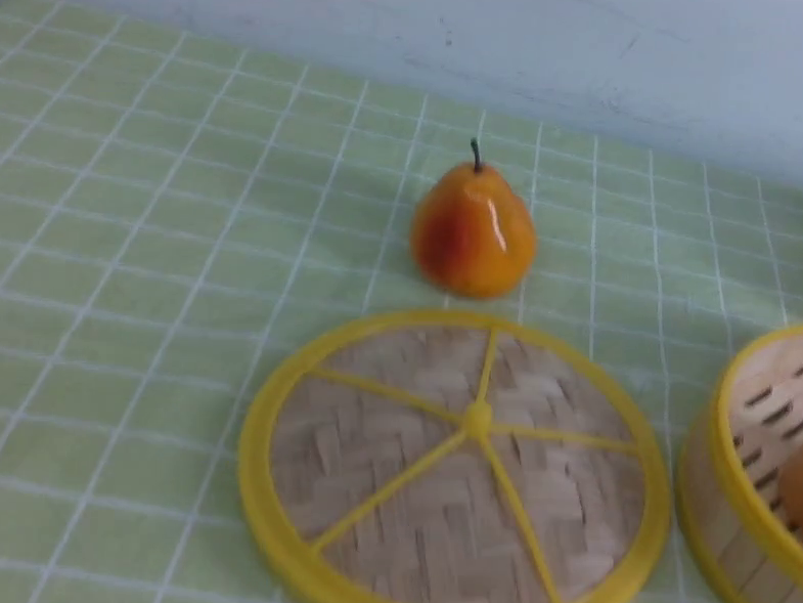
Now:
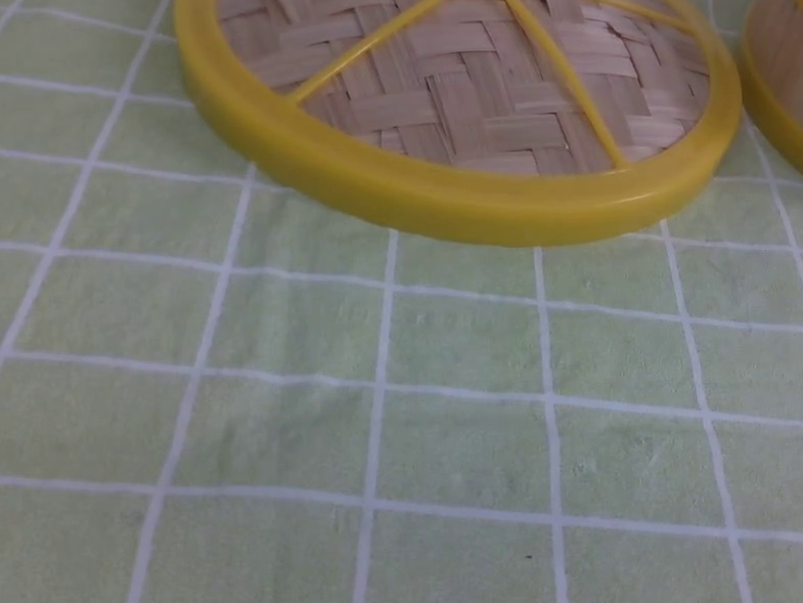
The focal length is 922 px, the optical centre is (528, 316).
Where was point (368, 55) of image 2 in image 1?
[376, 508]
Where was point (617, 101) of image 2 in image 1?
[562, 544]
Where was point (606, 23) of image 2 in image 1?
[565, 464]
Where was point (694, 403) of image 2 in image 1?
out of view
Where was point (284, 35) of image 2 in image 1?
[317, 484]
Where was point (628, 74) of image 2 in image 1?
[575, 515]
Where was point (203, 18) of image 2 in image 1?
[259, 458]
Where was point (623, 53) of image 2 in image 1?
[574, 495]
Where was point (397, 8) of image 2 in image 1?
[404, 464]
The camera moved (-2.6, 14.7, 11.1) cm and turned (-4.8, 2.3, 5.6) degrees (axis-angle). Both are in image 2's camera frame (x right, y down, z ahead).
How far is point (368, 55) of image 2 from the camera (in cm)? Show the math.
In image 1: (376, 508)
Lens distortion: small
Without the rotation = (376, 508) rotated by (4.8, -2.3, -5.6) degrees = (356, 445)
Disparity in y = 445 - 55 = 390 px
Pixels from centre = 445 - 316 = 129 px
Depth = (focal length * move down - pixels from centre * move ahead) / disparity = (922 * 14.7 - 129 * 11.1) / 390 = (13553.4 - 1431.9) / 390 = 12121.5 / 390 = 31.1 cm
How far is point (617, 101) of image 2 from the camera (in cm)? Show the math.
In image 1: (562, 544)
Lens distortion: small
Without the rotation = (562, 544) rotated by (4.8, -2.3, -5.6) degrees = (543, 461)
Disparity in y = 461 - 101 = 360 px
Pixels from centre = 461 - 316 = 145 px
Depth = (focal length * move down - pixels from centre * move ahead) / disparity = (922 * 14.7 - 145 * 11.1) / 360 = (13553.4 - 1609.5) / 360 = 11943.9 / 360 = 33.2 cm
